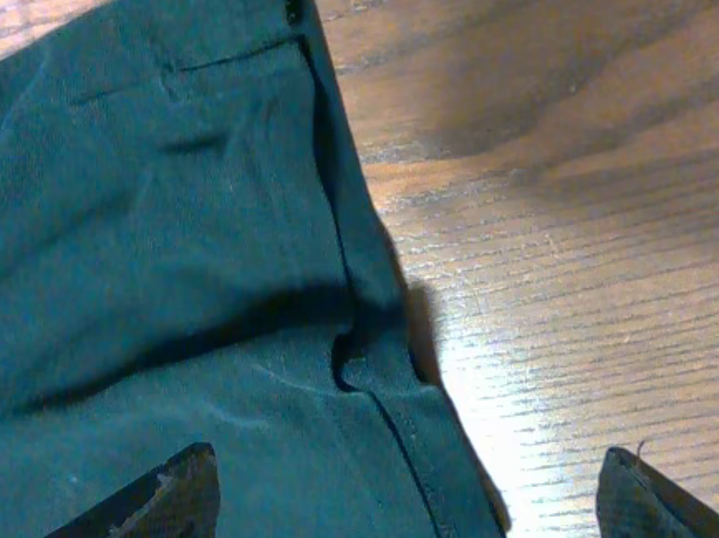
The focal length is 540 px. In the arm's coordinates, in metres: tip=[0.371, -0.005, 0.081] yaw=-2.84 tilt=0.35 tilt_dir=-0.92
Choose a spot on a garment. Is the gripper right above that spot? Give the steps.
Garment: at (143, 293)
Where the gripper would land: (443, 367)
Offset right in the picture ≈ -0.110 m
Offset up in the picture ≈ 0.024 m
Picture right, in the arm's axes = (cos(yaw), sin(yaw)) = (cos(-2.84), sin(-2.84)) = (-0.955, -0.297)
Picture up, in the arm's axes = (-sin(yaw), cos(yaw)) = (0.297, -0.955)
Move = offset right * picture right + offset up * picture up = -0.110 * (-0.955, -0.297) + 0.024 * (0.297, -0.955) = (0.112, 0.010) m
Goal = tip + move = (0.371, -0.005) + (0.112, 0.010) = (0.483, 0.005) m
Length of the move = sqrt(0.112^2 + 0.010^2) = 0.112 m
Lined up (within 0.02 m)? 0.112 >= 0.02, so no
